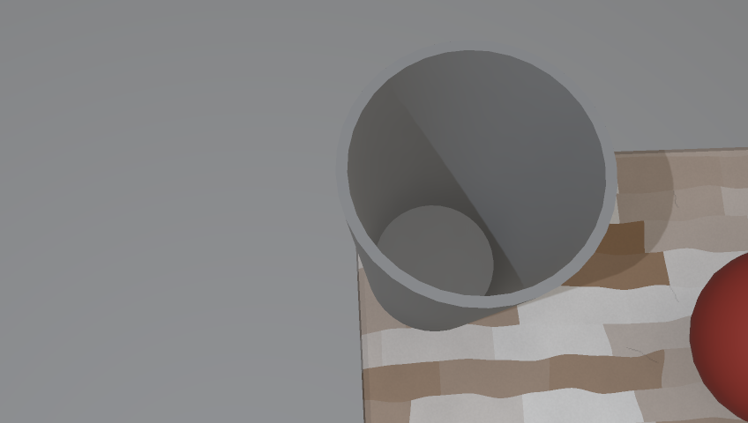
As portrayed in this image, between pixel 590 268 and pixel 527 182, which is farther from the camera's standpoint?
pixel 590 268

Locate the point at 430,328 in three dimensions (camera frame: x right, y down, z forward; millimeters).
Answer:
(20, 41, 310)

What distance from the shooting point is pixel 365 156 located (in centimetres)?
25.4

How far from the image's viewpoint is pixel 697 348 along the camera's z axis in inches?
11.88

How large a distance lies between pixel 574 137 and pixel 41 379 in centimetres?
111.8

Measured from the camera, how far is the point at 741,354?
0.926ft

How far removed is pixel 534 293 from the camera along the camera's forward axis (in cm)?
21.8

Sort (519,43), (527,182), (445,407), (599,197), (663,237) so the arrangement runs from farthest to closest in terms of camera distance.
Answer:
(519,43) → (663,237) → (445,407) → (527,182) → (599,197)

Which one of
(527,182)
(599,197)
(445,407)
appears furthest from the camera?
(445,407)

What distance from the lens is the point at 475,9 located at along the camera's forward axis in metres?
1.385

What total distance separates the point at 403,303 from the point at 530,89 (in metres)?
0.072

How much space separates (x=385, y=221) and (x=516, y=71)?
0.103 m

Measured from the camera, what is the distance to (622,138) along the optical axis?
1333 millimetres

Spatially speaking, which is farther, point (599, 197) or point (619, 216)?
point (619, 216)

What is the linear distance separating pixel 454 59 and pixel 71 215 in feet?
3.704

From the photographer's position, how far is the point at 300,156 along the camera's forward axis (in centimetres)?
130.7

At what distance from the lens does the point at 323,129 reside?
1.320 m

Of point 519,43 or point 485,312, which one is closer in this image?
point 485,312

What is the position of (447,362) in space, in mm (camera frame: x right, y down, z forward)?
(27, 56, 325)

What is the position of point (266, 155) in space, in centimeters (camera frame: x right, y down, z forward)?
(-15.9, -8.3, 130.6)

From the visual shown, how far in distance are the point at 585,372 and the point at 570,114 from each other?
0.410 ft

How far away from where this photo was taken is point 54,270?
124.7cm

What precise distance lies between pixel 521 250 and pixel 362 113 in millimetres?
92
